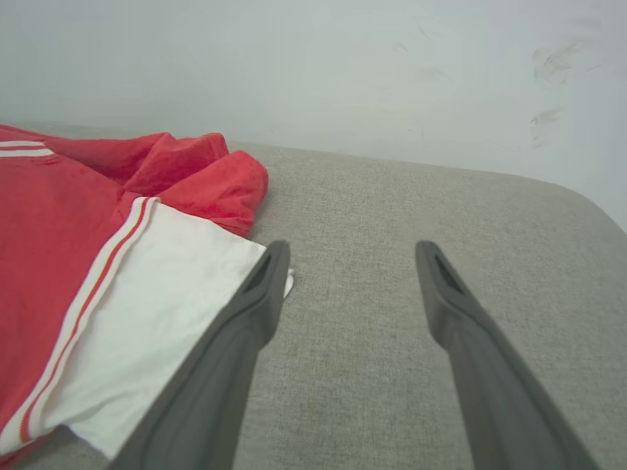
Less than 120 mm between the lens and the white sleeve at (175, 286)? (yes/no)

No

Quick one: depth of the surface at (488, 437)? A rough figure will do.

The camera is 57 mm from the surface at (488, 437).

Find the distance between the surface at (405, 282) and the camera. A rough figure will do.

Depth: 233 mm.

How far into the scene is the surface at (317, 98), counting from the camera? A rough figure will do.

I'd say 546 mm.

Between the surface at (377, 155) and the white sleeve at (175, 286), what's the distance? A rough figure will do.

They're about 470 mm apart.

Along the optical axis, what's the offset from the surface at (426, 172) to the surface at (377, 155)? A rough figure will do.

Around 208 mm, I think.

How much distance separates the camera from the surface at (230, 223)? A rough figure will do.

Its depth is about 251 mm.

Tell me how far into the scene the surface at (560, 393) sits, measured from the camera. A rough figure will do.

It's 173 mm away.

